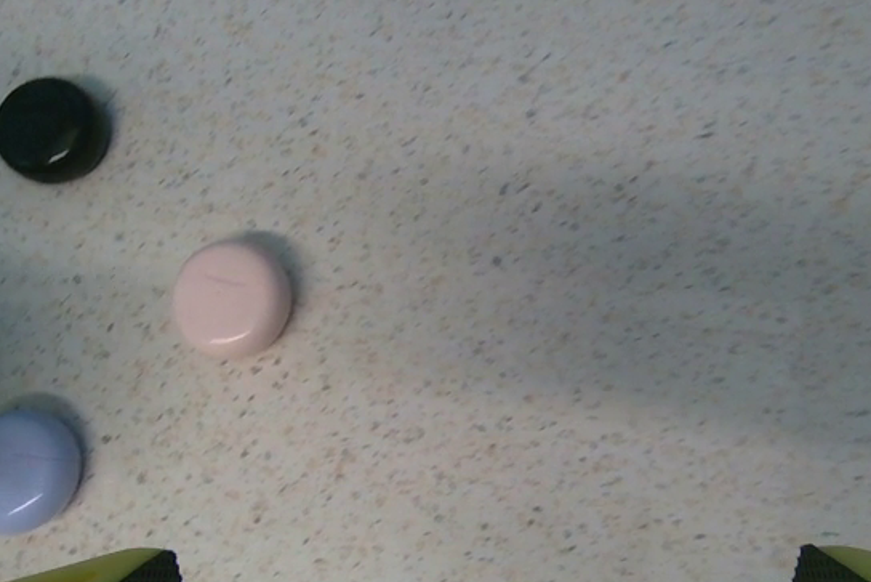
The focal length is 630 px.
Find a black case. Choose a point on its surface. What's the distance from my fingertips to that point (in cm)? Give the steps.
Where the fingertips would meet: pixel (485, 579), depth ≈ 9.3 cm
Black case: pixel (52, 130), depth ≈ 27.6 cm
Ahead = object depth - fingertip depth = 27.6 - 9.3 = 18.3 cm
Right of the fingertips ≈ -19.0 cm
Down from the fingertips ≈ -13.0 cm
Total distance = √(ahead² + right² + down²) = √(18.3² + (-19.0)² + (-13.0)²) = 29.4 cm
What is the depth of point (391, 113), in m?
0.278
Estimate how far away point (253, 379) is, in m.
0.261
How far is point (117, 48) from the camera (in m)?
0.302
